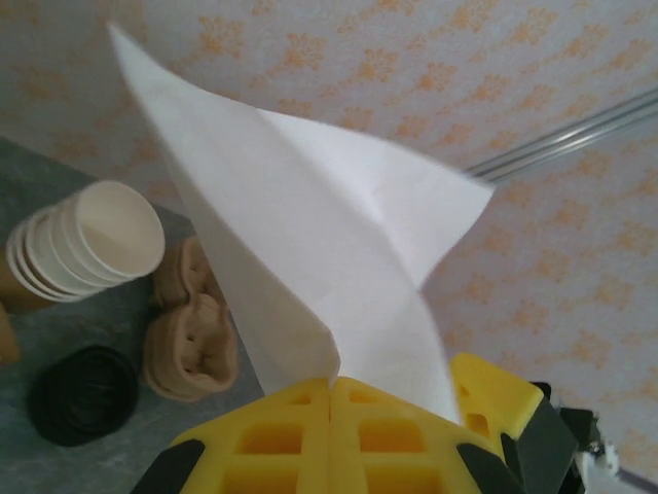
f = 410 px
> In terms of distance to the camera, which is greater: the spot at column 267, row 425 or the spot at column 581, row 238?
The farther one is the spot at column 581, row 238.
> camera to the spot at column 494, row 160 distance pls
It's about 74.5 cm away.
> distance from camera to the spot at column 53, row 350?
I'd estimate 44.1 cm.
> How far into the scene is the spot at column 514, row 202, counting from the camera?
73.0 cm or so.
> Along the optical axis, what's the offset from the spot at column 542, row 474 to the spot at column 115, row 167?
Around 41.2 cm, I think.
